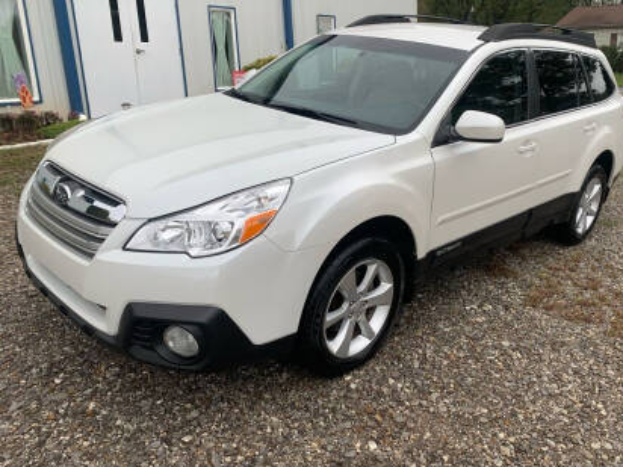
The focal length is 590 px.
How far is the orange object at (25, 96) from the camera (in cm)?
871.1
